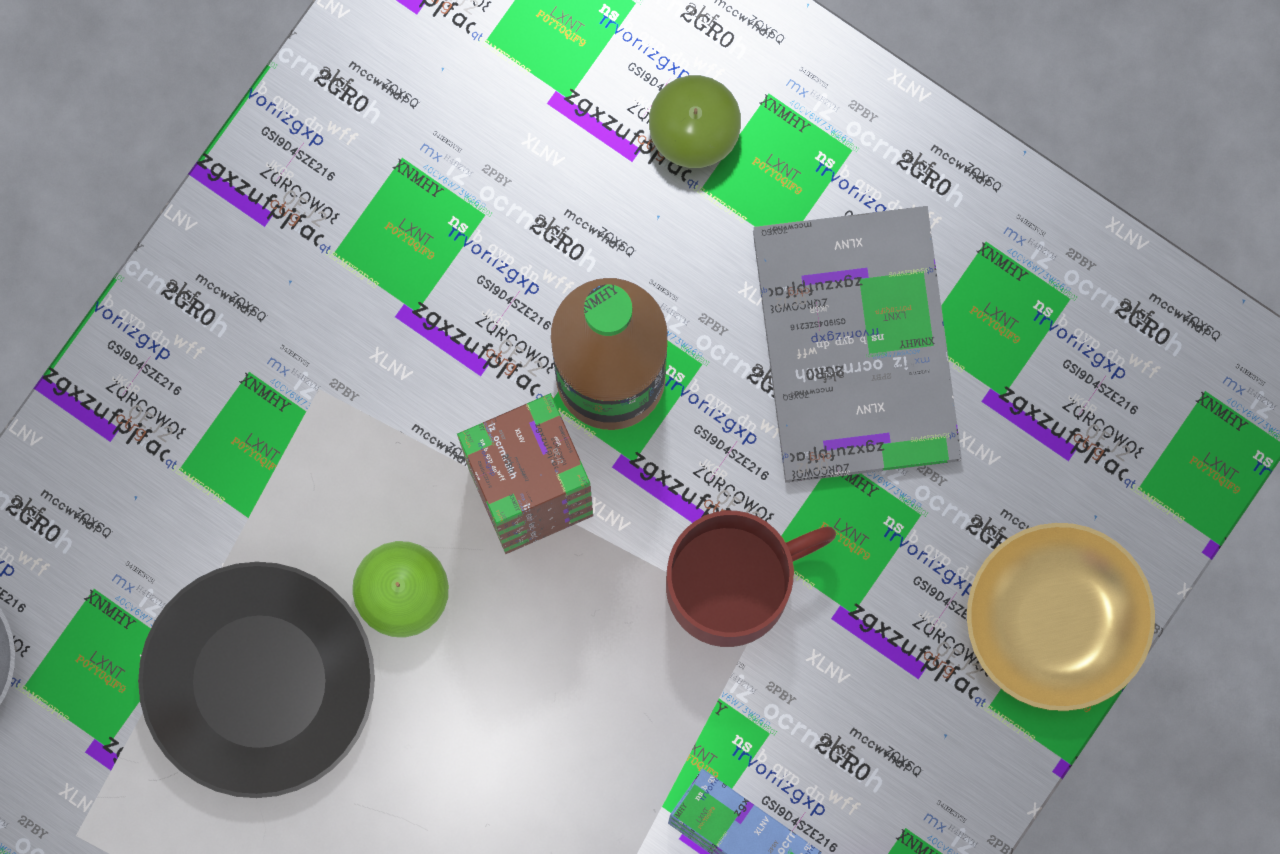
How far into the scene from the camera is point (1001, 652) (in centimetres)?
287.8

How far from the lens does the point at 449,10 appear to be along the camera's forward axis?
2.94m

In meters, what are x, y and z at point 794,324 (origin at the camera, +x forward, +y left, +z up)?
(2.901, -0.106, 0.071)

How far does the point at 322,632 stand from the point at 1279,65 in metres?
1.27

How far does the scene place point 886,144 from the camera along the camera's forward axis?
2.93 m

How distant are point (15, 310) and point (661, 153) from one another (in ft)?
3.31

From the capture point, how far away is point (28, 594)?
2893mm

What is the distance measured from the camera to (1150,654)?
3697 mm

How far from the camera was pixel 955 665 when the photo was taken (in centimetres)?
288.8

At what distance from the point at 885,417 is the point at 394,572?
0.35 meters

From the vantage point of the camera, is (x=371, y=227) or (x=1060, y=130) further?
(x=1060, y=130)

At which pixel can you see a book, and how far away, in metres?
(856, 344), 2.899 metres

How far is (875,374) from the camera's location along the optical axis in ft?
9.50

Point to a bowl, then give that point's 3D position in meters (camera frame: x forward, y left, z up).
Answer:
(1060, 616), at (2.888, -0.288, -0.130)

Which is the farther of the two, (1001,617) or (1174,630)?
(1174,630)

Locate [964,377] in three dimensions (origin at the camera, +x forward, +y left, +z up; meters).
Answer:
(2.913, -0.224, 0.034)

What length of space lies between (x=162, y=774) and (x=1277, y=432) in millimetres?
802

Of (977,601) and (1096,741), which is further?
(1096,741)

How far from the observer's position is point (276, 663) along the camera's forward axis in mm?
2883
